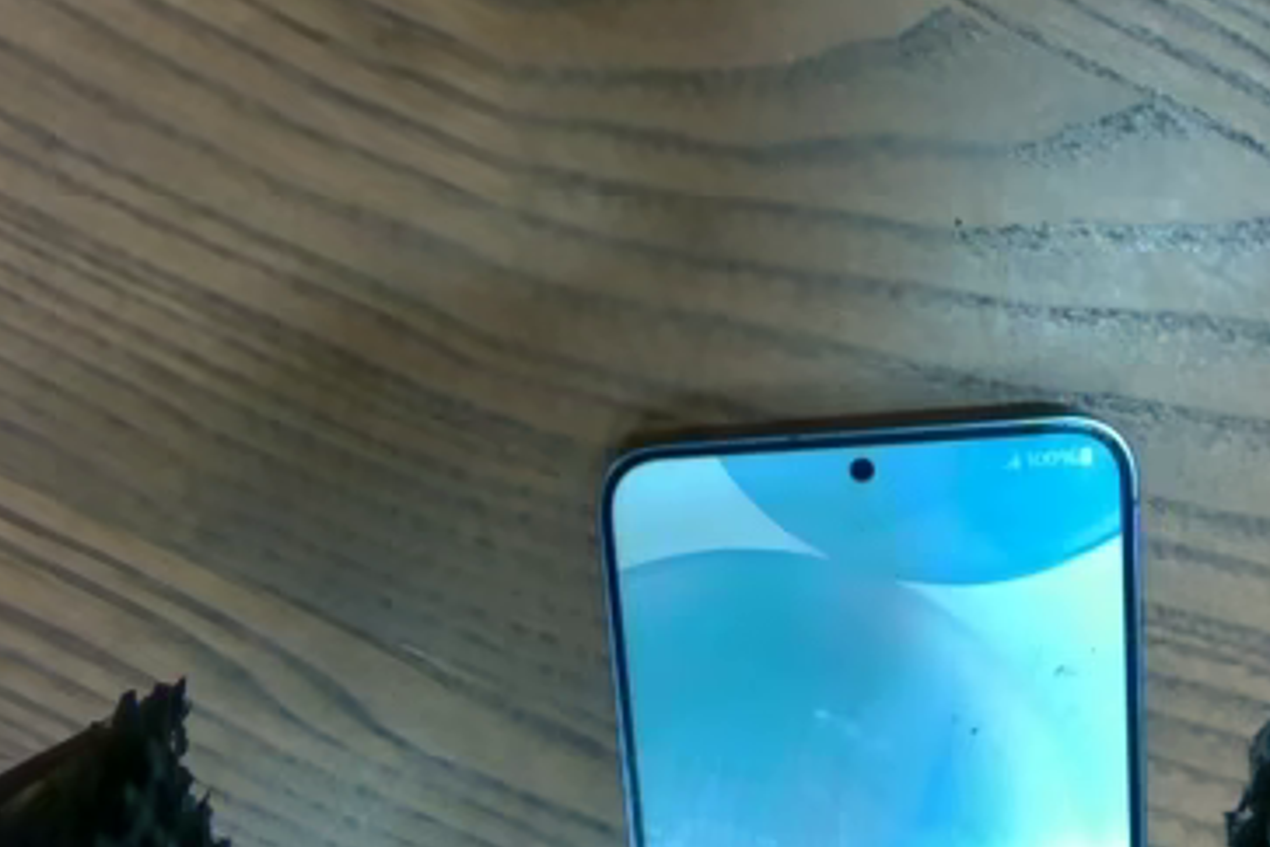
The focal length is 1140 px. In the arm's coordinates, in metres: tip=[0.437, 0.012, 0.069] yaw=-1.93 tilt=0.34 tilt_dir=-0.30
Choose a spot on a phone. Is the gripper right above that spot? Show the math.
Phone: at (872, 572)
Where the gripper would land: (733, 559)
Error right in the image: about 0.021 m
Error up in the image: about -0.001 m
Image right, in the arm's axes = (cos(yaw), sin(yaw)) = (cos(-1.93), sin(-1.93)) = (-0.352, -0.936)
Image up, in the arm's axes = (-sin(yaw), cos(yaw)) = (0.936, -0.352)
Move = error right * image right + error up * image up = 0.021 * (-0.352, -0.936) + (-0.001) * (0.936, -0.352) = (-0.008, -0.019) m
Target = tip + move = (0.437, 0.012) + (-0.008, -0.019) = (0.429, -0.007) m
Length of the move = sqrt((-0.008)^2 + (-0.019)^2) = 0.021 m
Lined up (within 0.02 m)? 0.021 >= 0.02, so no
